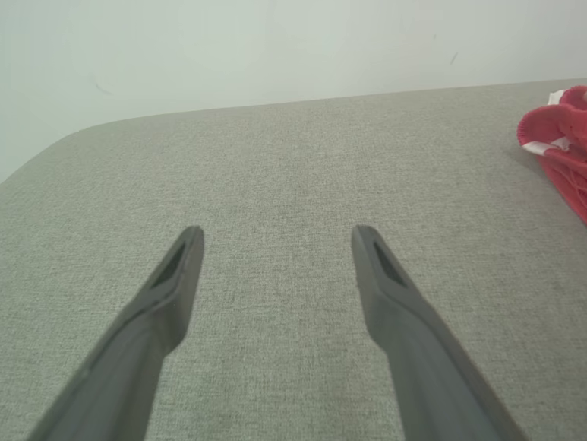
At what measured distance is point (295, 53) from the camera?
62.7cm

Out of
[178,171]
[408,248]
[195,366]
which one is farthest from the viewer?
[178,171]

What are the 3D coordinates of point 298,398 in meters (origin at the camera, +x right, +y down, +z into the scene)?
(0.002, 0.089, 0.185)

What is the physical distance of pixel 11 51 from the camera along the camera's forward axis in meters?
0.62

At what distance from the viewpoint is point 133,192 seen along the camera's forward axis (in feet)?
1.11

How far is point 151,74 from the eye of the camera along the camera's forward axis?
64.4cm

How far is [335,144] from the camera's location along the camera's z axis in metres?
0.36

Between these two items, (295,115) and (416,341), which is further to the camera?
(295,115)

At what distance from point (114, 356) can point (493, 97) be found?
472 mm

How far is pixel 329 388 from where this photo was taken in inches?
7.37

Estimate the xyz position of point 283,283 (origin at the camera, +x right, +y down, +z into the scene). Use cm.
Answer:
(-0.6, 4.1, 23.8)

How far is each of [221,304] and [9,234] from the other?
22.6cm

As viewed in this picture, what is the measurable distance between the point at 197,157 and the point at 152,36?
1.192 feet

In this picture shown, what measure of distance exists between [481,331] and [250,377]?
4.97 inches

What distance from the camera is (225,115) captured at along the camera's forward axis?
1.570ft

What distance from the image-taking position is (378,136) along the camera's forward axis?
14.43 inches

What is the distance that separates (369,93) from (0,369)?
632mm

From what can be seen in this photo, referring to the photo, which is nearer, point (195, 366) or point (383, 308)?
point (383, 308)

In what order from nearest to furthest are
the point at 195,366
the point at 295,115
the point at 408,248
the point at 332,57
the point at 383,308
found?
the point at 383,308 < the point at 195,366 < the point at 408,248 < the point at 295,115 < the point at 332,57

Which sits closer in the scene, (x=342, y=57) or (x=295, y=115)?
(x=295, y=115)

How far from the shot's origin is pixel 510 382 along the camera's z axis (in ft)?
0.60

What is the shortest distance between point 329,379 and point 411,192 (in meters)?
0.16

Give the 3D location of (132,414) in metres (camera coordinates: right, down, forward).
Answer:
(-0.029, 0.036, 0.065)
